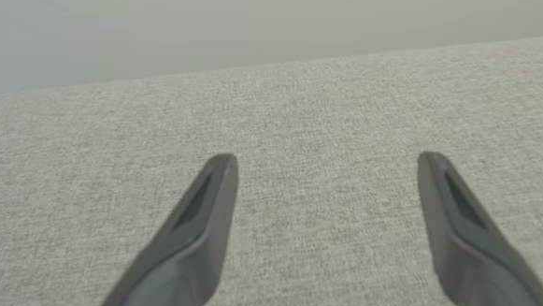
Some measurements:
Need to know if point (102, 118) is further from the camera than point (334, 284). Answer: yes
Need to know if point (52, 304) is further from the camera than point (134, 21). Answer: no
Need to know if point (358, 245) is further from the camera than point (84, 51). Answer: no
How far from the camera would you say point (192, 282) is? Use centimeters. A rough figure will do. Leave out the unit. Answer: 8
How far is point (52, 304) from point (134, 21)? Use centimeters. A rough figure will do. Leave out the unit. Answer: 41
What distance separates point (192, 282) from point (334, 284)? Use centimeters. A rough figure will do. Leave out the unit. Answer: 8
